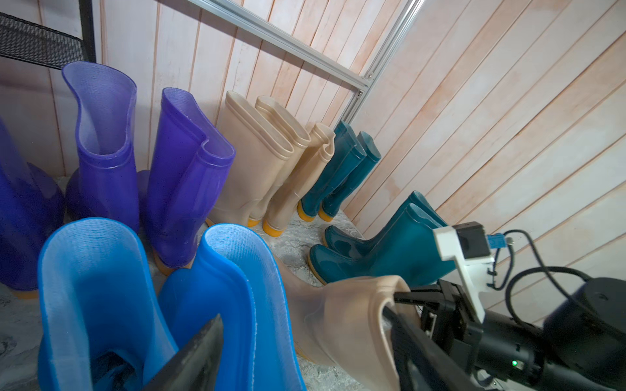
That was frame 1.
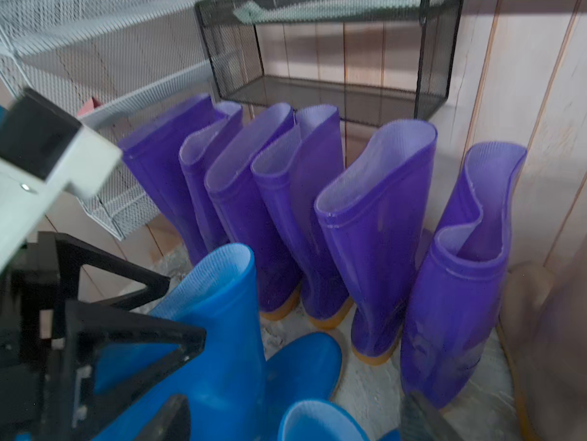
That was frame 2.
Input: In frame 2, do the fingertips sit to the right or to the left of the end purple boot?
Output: left
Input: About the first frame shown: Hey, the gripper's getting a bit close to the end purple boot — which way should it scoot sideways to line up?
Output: left
